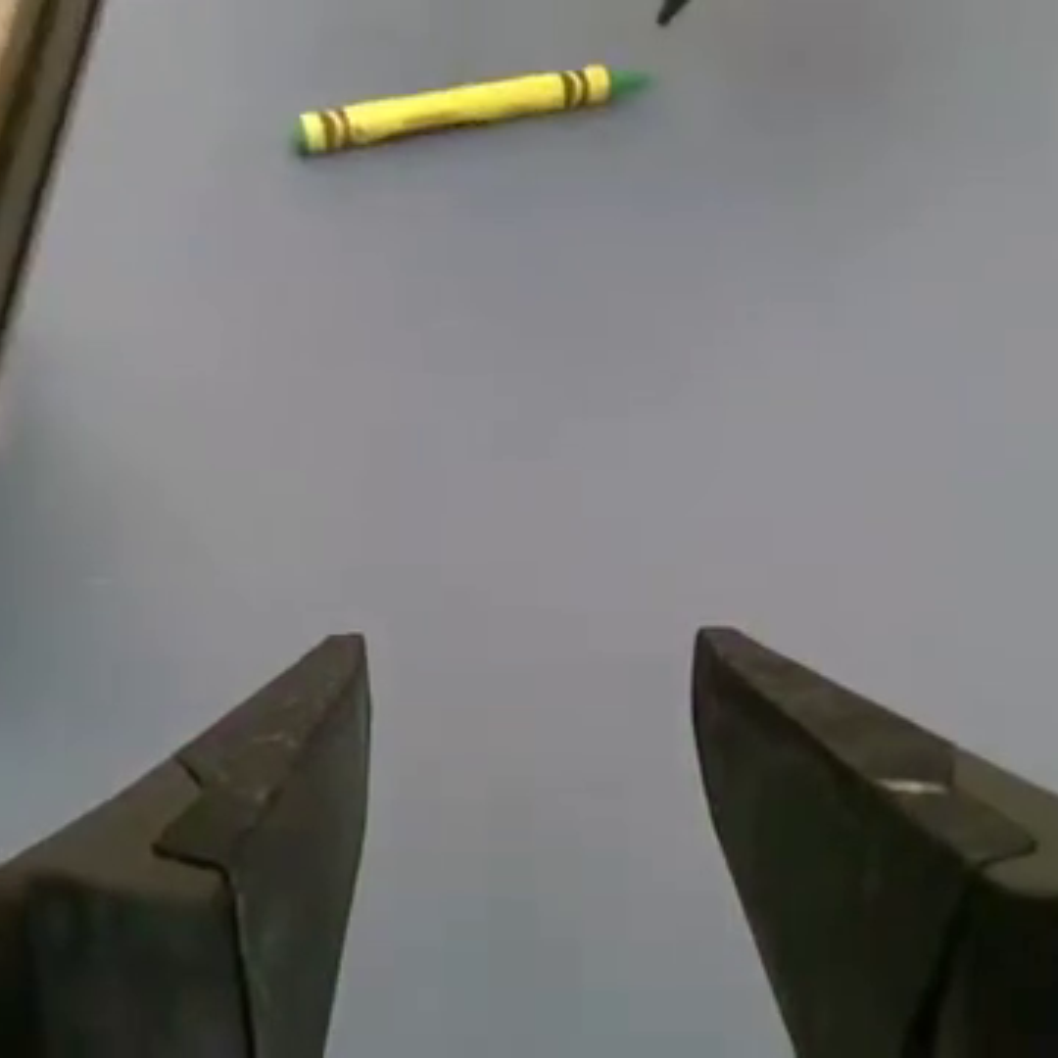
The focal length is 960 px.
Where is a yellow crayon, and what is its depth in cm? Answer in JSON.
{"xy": [495, 101], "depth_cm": 23.9}
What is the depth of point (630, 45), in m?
0.257
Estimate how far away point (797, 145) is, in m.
0.241
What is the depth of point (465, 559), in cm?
19.1
